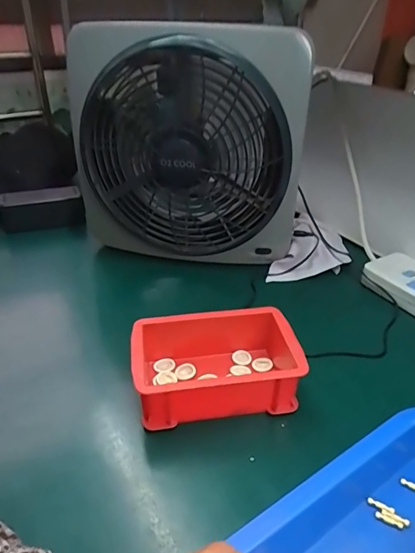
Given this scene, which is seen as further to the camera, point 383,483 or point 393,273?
point 393,273

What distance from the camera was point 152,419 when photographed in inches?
14.15

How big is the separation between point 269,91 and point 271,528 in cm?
43.7

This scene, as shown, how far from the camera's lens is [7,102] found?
67.57 inches

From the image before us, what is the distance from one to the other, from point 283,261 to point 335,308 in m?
0.104

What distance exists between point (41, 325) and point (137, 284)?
0.259m

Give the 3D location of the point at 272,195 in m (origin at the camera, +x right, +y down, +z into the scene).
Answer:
(0.084, -0.105, 0.543)

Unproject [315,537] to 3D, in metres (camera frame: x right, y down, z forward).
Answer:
(0.075, 0.179, 0.288)

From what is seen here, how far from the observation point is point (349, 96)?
60.4 centimetres

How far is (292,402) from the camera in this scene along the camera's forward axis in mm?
380

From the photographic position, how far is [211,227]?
59.6 centimetres

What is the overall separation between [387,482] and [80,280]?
1.858 ft

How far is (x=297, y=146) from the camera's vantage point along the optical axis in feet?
1.659

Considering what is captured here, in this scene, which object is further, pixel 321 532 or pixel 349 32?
pixel 349 32

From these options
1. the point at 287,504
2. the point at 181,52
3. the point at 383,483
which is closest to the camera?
the point at 287,504

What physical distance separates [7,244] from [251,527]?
616 millimetres

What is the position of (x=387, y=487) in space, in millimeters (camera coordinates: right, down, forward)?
(138, 161, 319)

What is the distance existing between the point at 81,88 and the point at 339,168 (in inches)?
16.09

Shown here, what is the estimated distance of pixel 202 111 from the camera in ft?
1.682

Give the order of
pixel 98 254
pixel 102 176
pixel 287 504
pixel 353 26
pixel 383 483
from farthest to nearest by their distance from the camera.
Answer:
pixel 353 26
pixel 98 254
pixel 102 176
pixel 383 483
pixel 287 504

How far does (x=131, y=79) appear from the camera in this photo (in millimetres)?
506

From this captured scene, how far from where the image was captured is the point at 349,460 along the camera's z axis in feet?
1.004

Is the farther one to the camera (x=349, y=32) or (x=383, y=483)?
(x=349, y=32)
